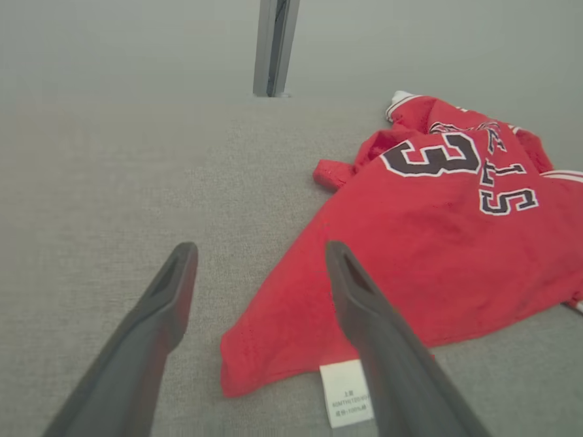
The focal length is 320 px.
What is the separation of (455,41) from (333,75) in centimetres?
26.9

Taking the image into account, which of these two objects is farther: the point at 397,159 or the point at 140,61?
the point at 140,61

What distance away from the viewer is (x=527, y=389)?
209 mm

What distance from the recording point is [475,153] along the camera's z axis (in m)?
0.27

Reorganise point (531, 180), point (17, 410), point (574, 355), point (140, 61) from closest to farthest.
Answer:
point (17, 410), point (574, 355), point (531, 180), point (140, 61)

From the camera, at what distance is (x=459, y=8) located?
2.129 ft

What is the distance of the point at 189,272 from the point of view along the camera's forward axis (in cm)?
9.2

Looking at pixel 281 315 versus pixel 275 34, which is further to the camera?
pixel 275 34

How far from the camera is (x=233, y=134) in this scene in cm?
33.8

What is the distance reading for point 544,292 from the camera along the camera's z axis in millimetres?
240

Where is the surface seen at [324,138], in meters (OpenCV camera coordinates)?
(0.036, -0.087, 0.359)

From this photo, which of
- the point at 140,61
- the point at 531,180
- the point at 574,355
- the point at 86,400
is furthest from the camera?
the point at 140,61

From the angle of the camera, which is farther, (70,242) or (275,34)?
(275,34)

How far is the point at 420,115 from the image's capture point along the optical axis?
379mm

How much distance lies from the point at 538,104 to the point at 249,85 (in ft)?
2.48

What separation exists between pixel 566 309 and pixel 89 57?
30.45 inches

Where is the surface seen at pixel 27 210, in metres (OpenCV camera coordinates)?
(-0.201, -0.005, 0.228)

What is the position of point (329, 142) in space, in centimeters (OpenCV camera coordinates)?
(4.0, -8.2, 35.3)

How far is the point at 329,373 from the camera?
0.609 feet

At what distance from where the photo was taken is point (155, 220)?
0.780ft

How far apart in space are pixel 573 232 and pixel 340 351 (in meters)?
0.24

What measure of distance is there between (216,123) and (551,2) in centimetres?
78.4

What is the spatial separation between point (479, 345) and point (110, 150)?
1.099 ft
